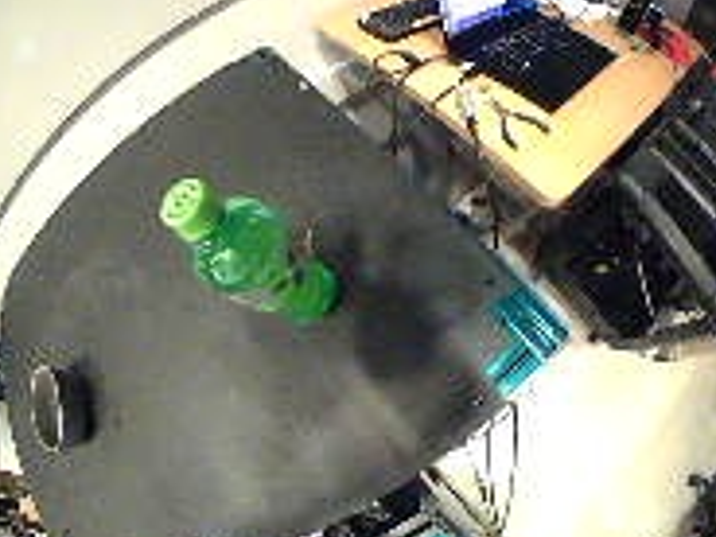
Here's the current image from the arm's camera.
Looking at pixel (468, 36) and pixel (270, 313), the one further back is pixel (468, 36).
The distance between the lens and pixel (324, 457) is 28.8 cm.
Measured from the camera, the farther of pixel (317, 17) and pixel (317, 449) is pixel (317, 17).
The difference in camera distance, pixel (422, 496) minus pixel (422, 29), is 15.2 cm.
